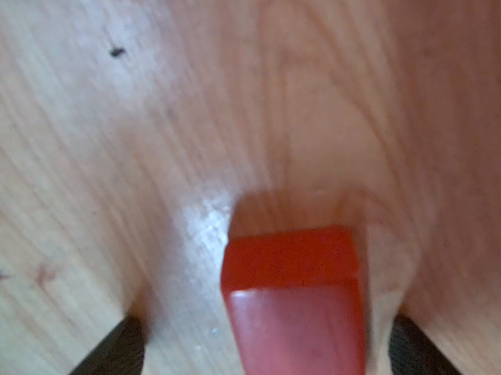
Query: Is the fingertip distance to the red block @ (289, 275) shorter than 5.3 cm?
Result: Yes
